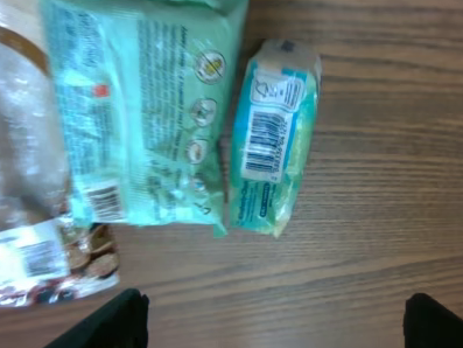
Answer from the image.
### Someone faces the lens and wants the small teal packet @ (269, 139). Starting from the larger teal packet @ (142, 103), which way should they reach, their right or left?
left

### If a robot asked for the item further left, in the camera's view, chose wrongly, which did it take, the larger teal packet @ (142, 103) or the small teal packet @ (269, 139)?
the small teal packet

